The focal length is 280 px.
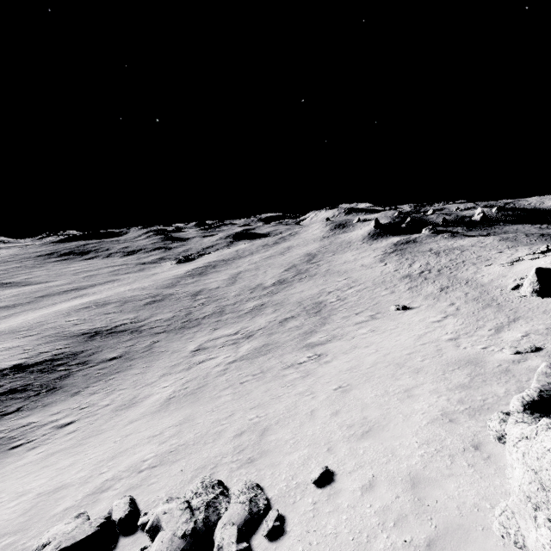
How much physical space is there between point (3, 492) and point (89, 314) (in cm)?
3547

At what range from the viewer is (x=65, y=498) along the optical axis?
10.3 metres

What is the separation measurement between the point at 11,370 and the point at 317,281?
38.0m

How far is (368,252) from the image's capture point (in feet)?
196

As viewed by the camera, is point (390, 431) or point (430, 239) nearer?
point (390, 431)

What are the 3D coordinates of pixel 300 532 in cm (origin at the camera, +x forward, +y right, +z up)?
(654, 58, -610)

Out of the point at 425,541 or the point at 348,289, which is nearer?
the point at 425,541

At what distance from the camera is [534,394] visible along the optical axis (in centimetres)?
621

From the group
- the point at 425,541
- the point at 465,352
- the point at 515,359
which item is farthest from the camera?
the point at 465,352

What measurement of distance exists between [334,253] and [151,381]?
53.0m

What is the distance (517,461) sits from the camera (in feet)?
19.0

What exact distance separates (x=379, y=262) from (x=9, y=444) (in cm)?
4935

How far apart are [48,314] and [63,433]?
1613 inches

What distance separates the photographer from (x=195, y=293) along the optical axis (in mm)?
52688

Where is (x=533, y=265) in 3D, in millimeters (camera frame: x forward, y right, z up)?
(26922, 25197, 968)

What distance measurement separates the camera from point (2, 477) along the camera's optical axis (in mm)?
13016

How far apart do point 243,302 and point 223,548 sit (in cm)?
3653

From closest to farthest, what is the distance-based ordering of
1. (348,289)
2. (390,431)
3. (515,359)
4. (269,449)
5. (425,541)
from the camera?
(425,541), (390,431), (269,449), (515,359), (348,289)

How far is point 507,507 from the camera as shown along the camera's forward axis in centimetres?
539

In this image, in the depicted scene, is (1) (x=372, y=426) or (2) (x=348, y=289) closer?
(1) (x=372, y=426)

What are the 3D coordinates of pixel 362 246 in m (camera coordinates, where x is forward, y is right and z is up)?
(67.94, 21.55, 7.11)

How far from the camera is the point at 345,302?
34.0 m

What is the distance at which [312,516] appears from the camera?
22.7 ft
